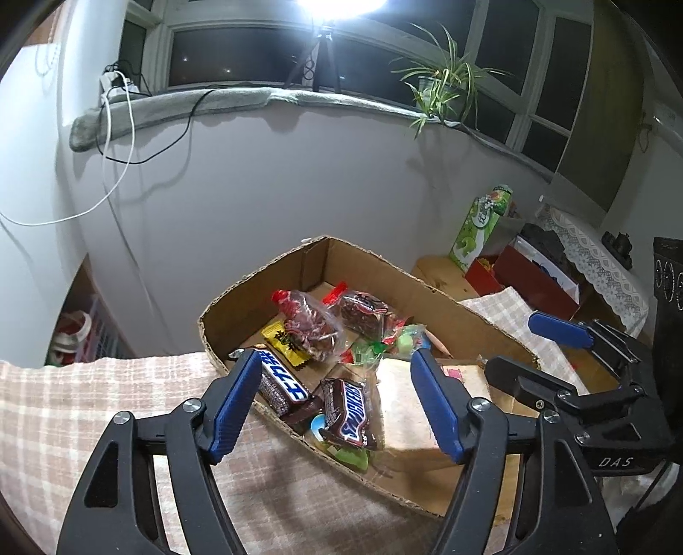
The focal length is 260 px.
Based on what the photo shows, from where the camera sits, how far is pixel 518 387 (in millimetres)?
96

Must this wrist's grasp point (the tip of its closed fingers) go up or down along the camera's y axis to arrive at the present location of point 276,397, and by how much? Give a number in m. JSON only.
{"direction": "down", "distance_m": 0.042}

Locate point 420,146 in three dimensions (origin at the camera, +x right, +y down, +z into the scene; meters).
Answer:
(0.204, -0.334, 0.554)

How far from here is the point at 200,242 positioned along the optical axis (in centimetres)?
53.6

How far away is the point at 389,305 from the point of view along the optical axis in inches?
10.44

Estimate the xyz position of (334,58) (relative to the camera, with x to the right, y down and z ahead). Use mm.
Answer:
(-6, -476, 403)

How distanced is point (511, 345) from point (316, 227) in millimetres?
507

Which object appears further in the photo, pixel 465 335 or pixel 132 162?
pixel 132 162

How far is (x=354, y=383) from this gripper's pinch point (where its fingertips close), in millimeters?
87

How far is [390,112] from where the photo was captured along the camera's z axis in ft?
1.541

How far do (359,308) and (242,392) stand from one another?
0.516 ft

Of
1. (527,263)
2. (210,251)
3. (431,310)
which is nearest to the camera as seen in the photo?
(431,310)

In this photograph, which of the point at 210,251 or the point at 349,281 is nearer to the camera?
the point at 349,281

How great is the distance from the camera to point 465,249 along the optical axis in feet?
2.644

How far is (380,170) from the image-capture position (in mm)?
569

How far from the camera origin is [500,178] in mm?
703

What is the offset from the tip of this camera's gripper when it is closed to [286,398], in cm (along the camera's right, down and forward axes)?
(-3.4, 4.3, 3.4)

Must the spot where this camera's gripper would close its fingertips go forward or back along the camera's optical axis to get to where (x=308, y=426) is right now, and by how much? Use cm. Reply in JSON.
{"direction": "forward", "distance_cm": 3.1}

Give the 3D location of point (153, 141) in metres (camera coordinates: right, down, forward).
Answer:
(-0.347, -0.268, 0.350)

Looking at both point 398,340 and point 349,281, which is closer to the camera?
point 398,340

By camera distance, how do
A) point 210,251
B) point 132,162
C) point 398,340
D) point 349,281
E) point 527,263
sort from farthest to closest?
point 527,263
point 210,251
point 132,162
point 349,281
point 398,340

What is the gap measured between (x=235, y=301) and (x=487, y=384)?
220mm

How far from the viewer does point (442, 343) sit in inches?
9.71

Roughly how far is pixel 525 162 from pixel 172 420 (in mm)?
1061

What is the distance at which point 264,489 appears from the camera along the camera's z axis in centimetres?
13.8

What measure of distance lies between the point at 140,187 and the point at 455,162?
0.768 meters

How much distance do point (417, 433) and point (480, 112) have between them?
189.4cm
